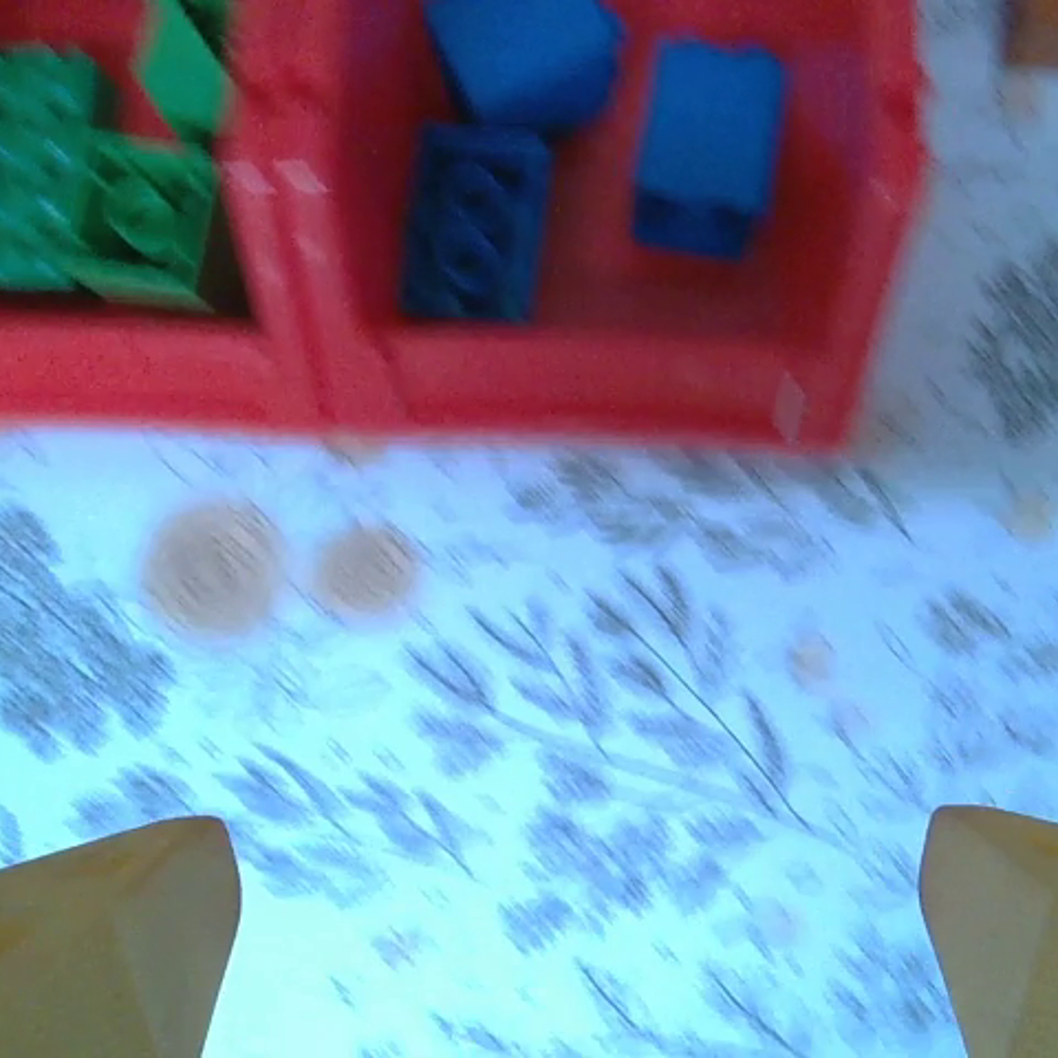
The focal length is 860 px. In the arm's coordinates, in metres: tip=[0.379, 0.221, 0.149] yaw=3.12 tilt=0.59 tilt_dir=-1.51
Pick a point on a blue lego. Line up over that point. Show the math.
Blue lego: pixel (704, 186)
Where the gripper would land: (602, 741)
Gap right in the picture ≈ 0.027 m
Gap up in the picture ≈ 0.132 m
Picture right, in the arm's axes = (cos(yaw), sin(yaw)) = (cos(3.12), sin(3.12)) = (-1.000, 0.022)
Picture up, in the arm's axes = (-sin(yaw), cos(yaw)) = (-0.022, -1.000)
Move = gap right × picture right + gap up × picture up = 0.027 × (-1.000, 0.022) + 0.132 × (-0.022, -1.000) = (-0.030, -0.131) m
New position = tip + move = (0.379, 0.221) + (-0.030, -0.131) = (0.349, 0.090) m
Distance to move = √((-0.030)² + (-0.131)²) = 0.134 m
Lined up before the move (within 0.02 m)? 0.134 ≥ 0.02, so no
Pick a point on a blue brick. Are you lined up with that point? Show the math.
Blue brick: pixel (527, 65)
Where the gripper would land: (602, 741)
Gap right in the picture ≈ -0.015 m
Gap up in the picture ≈ 0.164 m
Picture right, in the arm's axes = (cos(yaw), sin(yaw)) = (cos(3.12), sin(3.12)) = (-1.000, 0.022)
Picture up, in the arm's axes = (-sin(yaw), cos(yaw)) = (-0.022, -1.000)
Move = gap right × picture right + gap up × picture up = -0.015 × (-1.000, 0.022) + 0.164 × (-0.022, -1.000) = (0.011, -0.164) m
New position = tip + move = (0.379, 0.221) + (0.011, -0.164) = (0.390, 0.057) m
Distance to move = √(0.011² + (-0.164)²) = 0.164 m
Lined up (within 0.02 m)? 0.164 ≥ 0.02, so no
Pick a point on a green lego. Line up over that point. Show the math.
Green lego: pixel (31, 100)
Where the gripper would land: (602, 741)
Gap right in the picture ≈ -0.146 m
Gap up in the picture ≈ 0.168 m
Picture right, in the arm's axes = (cos(yaw), sin(yaw)) = (cos(3.12), sin(3.12)) = (-1.000, 0.022)
Picture up, in the arm's axes = (-sin(yaw), cos(yaw)) = (-0.022, -1.000)
Move = gap right × picture right + gap up × picture up = -0.146 × (-1.000, 0.022) + 0.168 × (-0.022, -1.000) = (0.142, -0.171) m
New position = tip + move = (0.379, 0.221) + (0.142, -0.171) = (0.521, 0.050) m
Distance to move = √(0.142² + (-0.171)²) = 0.222 m
Lined up before the move (within 0.02 m)? 0.222 ≥ 0.02, so no
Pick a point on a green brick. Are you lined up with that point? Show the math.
Green brick: pixel (184, 78)
Where the gripper would land: (602, 741)
Gap right in the picture ≈ -0.106 m
Gap up in the picture ≈ 0.172 m
Picture right, in the arm's axes = (cos(yaw), sin(yaw)) = (cos(3.12), sin(3.12)) = (-1.000, 0.022)
Picture up, in the arm's axes = (-sin(yaw), cos(yaw)) = (-0.022, -1.000)
Move = gap right × picture right + gap up × picture up = -0.106 × (-1.000, 0.022) + 0.172 × (-0.022, -1.000) = (0.102, -0.174) m
New position = tip + move = (0.379, 0.221) + (0.102, -0.174) = (0.481, 0.047) m
Distance to move = √(0.102² + (-0.174)²) = 0.202 m
Lined up (within 0.02 m)? 0.202 ≥ 0.02, so no
